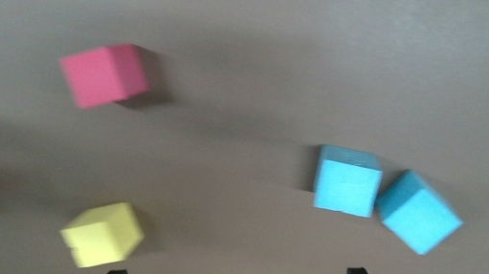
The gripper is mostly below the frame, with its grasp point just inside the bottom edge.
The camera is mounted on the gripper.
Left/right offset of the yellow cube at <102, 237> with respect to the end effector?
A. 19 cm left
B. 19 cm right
A.
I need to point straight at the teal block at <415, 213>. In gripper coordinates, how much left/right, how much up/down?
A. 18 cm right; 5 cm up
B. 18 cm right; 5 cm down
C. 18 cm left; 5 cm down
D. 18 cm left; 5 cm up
B.
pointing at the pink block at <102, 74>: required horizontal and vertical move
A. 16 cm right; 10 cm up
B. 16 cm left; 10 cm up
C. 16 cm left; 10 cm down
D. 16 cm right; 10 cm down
B.
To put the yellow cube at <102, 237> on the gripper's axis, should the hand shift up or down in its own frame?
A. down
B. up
A.
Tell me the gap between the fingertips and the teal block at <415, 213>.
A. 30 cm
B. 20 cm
A.
